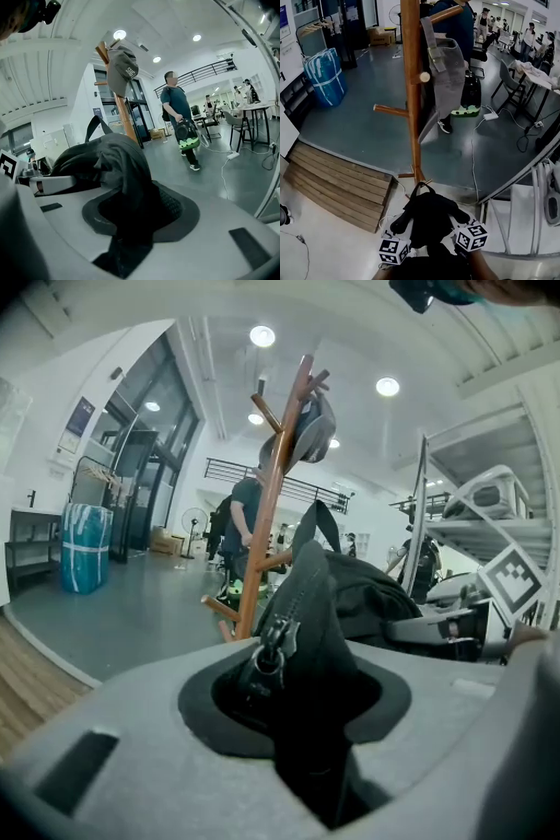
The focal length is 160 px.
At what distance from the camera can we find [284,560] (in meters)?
0.262

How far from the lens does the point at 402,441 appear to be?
3862 mm

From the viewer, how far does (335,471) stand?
5938mm

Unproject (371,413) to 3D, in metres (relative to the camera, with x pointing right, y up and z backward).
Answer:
(2.513, 4.186, -3.299)

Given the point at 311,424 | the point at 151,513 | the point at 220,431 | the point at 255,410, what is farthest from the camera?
the point at 220,431

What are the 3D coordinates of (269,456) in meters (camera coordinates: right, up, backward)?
(-0.025, 0.223, -0.321)

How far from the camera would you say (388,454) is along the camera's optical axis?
15.230ft

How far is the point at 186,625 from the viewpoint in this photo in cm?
142.8

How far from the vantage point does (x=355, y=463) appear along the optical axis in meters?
5.629

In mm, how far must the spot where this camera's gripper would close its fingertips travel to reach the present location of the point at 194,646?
1442

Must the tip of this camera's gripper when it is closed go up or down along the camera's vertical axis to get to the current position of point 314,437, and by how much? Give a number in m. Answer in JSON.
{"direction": "up", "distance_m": 0.305}

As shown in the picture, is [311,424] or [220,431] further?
[220,431]

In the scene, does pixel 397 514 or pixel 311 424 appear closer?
pixel 311 424

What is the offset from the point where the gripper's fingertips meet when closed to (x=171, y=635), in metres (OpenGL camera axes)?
(-0.946, -0.600, -1.116)

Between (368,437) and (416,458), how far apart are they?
83.47 inches

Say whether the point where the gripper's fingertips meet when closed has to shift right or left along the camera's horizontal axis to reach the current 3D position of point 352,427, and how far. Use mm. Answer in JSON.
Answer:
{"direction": "right", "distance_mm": 2213}

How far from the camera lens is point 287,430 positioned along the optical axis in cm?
28.7

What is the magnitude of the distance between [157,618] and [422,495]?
2212 mm

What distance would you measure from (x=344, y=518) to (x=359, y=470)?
258.5 centimetres

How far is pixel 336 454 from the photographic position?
547.6cm

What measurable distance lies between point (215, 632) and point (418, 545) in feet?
5.505

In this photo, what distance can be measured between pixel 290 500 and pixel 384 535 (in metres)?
3.562

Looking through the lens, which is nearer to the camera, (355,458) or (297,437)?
(297,437)

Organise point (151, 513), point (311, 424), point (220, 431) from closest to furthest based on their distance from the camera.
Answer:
1. point (311, 424)
2. point (151, 513)
3. point (220, 431)

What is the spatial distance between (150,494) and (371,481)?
7925 millimetres

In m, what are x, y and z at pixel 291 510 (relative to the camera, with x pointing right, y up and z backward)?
(0.423, 1.892, -6.078)

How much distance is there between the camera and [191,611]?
1708 mm
